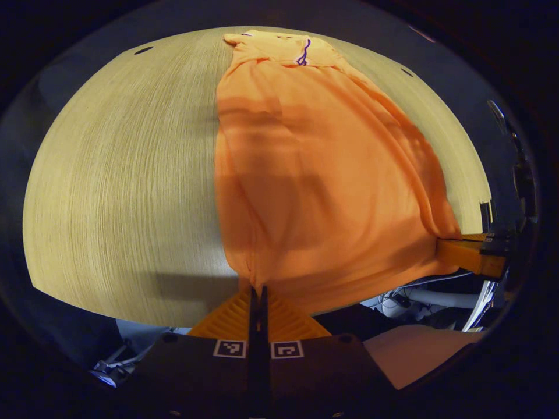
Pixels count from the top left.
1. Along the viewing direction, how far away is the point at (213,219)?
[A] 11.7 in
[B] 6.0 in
B
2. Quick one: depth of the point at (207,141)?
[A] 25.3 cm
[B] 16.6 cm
B
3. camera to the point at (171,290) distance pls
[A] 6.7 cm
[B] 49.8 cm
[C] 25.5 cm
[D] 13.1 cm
D
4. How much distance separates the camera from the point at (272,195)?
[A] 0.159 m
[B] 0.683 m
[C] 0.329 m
A
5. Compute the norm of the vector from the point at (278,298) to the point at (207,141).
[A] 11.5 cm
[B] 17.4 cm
B
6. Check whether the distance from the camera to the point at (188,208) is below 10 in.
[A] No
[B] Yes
B
